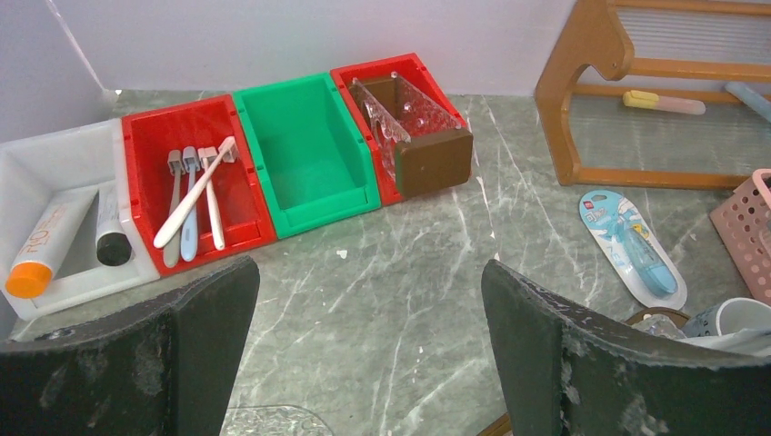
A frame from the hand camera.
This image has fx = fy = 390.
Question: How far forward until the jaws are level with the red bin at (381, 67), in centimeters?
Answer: 38.6 centimeters

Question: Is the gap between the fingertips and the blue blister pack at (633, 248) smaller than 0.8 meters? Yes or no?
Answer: yes

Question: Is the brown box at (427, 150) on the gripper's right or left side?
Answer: right

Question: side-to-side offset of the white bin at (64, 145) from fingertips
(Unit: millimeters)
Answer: left: 344 millimeters

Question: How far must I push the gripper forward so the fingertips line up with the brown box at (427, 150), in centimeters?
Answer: 20.8 centimeters

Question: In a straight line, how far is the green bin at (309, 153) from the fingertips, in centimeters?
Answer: 39.0 centimeters

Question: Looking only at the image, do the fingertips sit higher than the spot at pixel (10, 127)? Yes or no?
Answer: no

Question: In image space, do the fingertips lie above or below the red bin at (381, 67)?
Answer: below

